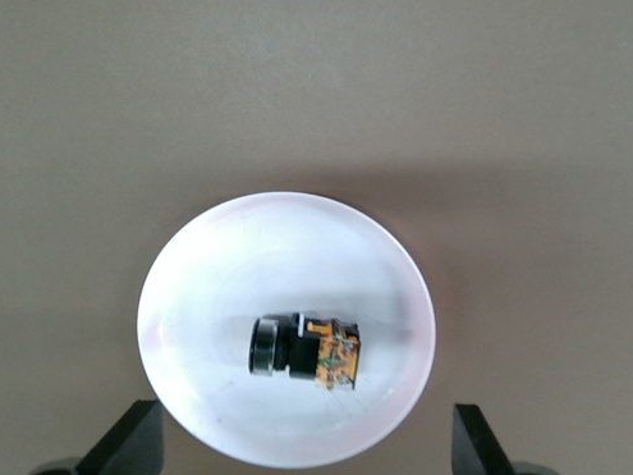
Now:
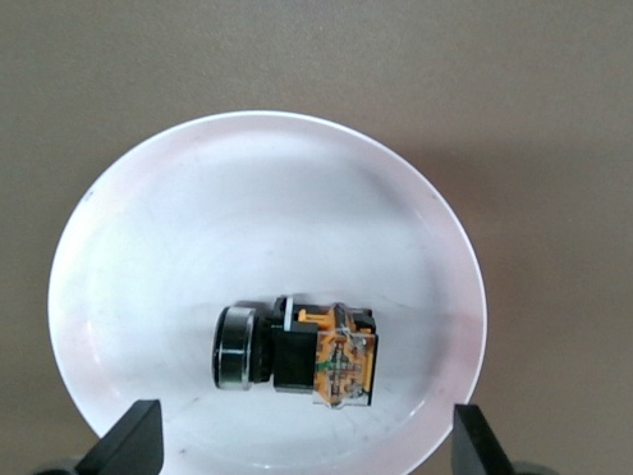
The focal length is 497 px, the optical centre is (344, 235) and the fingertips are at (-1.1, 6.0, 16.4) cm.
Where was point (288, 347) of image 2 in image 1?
[300, 347]
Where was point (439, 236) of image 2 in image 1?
[403, 276]
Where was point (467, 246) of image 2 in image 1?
[421, 285]
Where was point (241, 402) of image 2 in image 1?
[264, 385]
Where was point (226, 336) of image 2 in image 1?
[259, 338]
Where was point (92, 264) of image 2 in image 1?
[166, 285]
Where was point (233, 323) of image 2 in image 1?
[263, 330]
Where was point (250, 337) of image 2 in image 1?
[274, 340]
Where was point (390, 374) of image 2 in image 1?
[368, 369]
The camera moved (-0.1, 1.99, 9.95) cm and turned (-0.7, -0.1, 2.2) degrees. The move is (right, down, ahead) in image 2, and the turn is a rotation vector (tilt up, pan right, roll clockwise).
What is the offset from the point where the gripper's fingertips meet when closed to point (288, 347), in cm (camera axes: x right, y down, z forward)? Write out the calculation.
In image 1: (300, 347)
Lens distortion: small
With the camera's turn undone = (300, 347) rotated by (0.7, 0.1, -2.2) degrees = (305, 342)
Disparity in x = 305 − 288 = 17 px
Pixels from centre = 305 − 344 = -39 px
Depth = (focal length × move right − pixels from centre × move ahead) / disparity = (497 × (-0.1) − (-39) × 9.95) / 17 = (-49.7 − (-388.05)) / 17 = 338.35 / 17 = 19.9 cm
Right of the camera = (x − centre x) × depth / focal length = (288 − 344) × 19.9 / 497 = -2.2 cm
Down from the camera = (y − centre y) × depth / focal length = (347 − 235) × 19.9 / 497 = 4.5 cm
From the fingertips = (right, down, depth) − fingertips = (-2.2, 4.5, 19.9) − (-1.1, 6.0, 16.4) = (-1.1, -1.5, 3.5) cm
Would the fingertips close on that exact spot? no
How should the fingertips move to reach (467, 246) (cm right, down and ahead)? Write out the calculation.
In image 1: (421, 285)
Lens distortion: small
With the camera's turn undone = (421, 285) rotated by (0.7, 0.1, -2.2) degrees = (424, 276)
Disparity in x = 424 − 467 = -43 px
Pixels from centre = 424 − 344 = 80 px
Depth = (focal length × move right − pixels from centre × move ahead) / disparity = (497 × (-0.1) − 80 × 9.95) / (-43) = (-49.7 − 796) / (-43) = -845.7 / (-43) = 19.7 cm
Right of the camera = (x − centre x) × depth / focal length = (467 − 344) × 19.7 / 497 = 4.9 cm
Down from the camera = (y − centre y) × depth / focal length = (246 − 235) × 19.7 / 497 = 0.4 cm
From the fingertips = (right, down, depth) − fingertips = (4.9, 0.4, 19.7) − (-1.1, 6.0, 16.4) = (6.0, -5.6, 3.3) cm
Would the fingertips close on that exact spot? no
